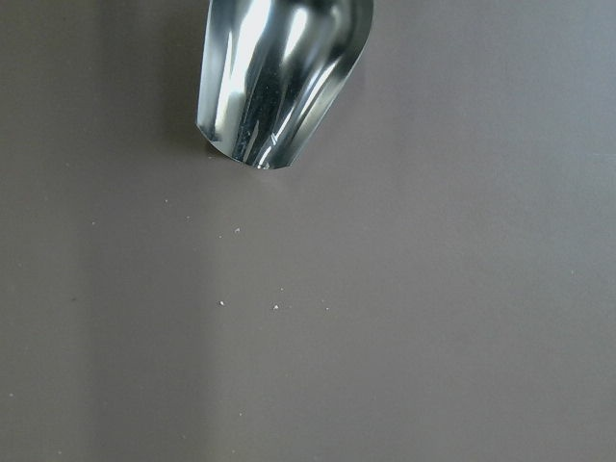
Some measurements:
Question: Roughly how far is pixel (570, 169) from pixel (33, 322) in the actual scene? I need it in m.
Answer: 0.405

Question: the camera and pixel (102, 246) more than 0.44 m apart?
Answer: nope

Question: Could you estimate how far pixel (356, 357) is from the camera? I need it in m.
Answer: 0.334

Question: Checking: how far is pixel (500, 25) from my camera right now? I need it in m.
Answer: 0.306

